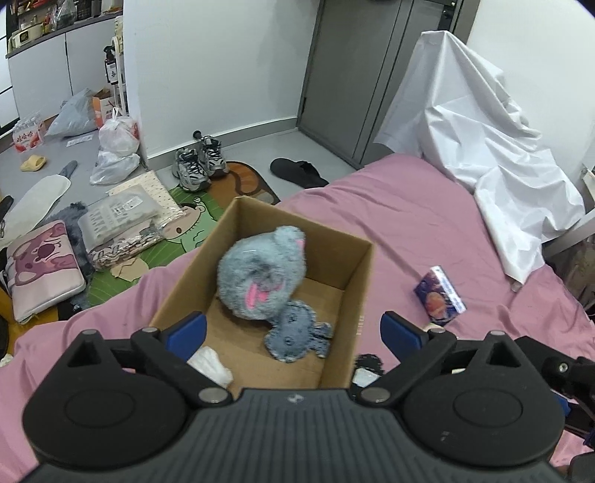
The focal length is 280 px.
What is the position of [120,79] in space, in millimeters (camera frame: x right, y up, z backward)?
(-801, 783, -908)

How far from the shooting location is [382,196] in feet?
1.529

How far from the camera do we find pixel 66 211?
34.07 inches

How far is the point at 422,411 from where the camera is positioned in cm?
5.0

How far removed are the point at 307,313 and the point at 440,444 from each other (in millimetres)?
243

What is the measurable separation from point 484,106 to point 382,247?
60.0 cm

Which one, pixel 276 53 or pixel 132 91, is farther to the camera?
pixel 276 53

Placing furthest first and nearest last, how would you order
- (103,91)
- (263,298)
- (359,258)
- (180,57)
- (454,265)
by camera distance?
(103,91) → (180,57) → (454,265) → (359,258) → (263,298)

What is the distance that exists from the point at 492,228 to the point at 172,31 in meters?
1.219

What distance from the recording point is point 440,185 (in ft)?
1.722

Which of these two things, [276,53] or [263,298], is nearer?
[263,298]

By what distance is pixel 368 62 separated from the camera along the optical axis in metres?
1.024

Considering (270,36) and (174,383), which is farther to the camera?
(270,36)

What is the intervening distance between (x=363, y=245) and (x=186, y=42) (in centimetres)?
110.7

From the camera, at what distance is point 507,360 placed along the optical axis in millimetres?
69

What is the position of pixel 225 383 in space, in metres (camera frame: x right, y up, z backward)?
(-0.062, -0.123, -0.226)

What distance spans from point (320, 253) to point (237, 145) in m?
1.221

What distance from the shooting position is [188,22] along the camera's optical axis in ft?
2.471

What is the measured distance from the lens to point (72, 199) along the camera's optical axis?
3.015ft

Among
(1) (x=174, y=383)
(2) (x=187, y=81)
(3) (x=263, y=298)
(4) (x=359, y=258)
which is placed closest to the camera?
(1) (x=174, y=383)

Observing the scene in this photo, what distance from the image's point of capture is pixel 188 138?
3.799ft

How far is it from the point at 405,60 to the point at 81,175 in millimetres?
1567

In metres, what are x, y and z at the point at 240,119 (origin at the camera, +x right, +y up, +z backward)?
(-0.275, 0.659, -1.283)
